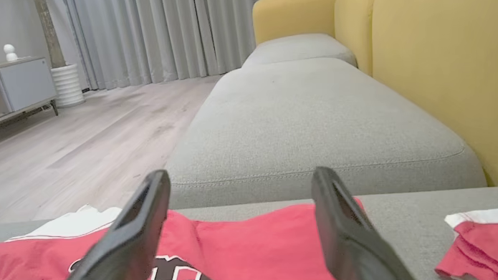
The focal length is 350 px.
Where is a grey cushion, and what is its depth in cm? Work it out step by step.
Location: (294, 117)
Edges: (181, 138), (436, 120)
Size in the image = √((436 - 181)² + (138 - 120)²) = 256 px
Actual size ≈ 50.3 cm
Distance = focal length × actual size / size in the image = 350 × 50.3 / 256 = 68.8 cm
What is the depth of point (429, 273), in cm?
26.4
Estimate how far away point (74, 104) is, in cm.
324.3
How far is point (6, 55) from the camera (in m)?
2.701
